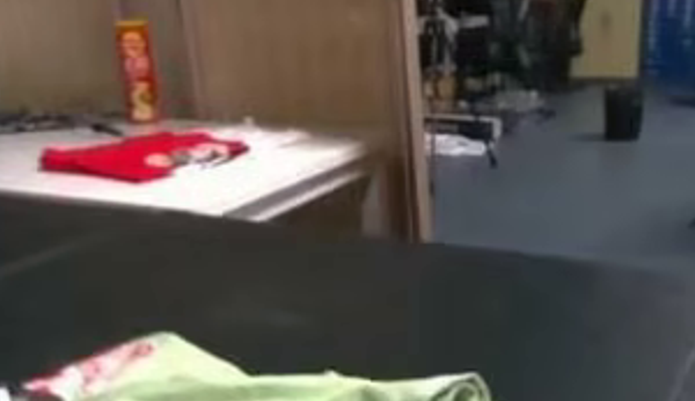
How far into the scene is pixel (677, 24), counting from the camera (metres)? The estimated depth of pixel (677, 24) from the camera is 7.29 m.
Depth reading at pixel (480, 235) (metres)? From the lens, pixel (480, 235) is about 3.44 m away.
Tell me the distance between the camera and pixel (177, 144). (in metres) Pixel (177, 144) has a depth from the camera of 1.26 m.
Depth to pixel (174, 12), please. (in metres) The camera depth at pixel (174, 12) is 1.78 m.
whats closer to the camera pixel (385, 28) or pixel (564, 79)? The nearer to the camera, of pixel (385, 28) and pixel (564, 79), is pixel (385, 28).
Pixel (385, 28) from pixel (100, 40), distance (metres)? Going straight from pixel (385, 28) to pixel (100, 40) covers 0.93 m.
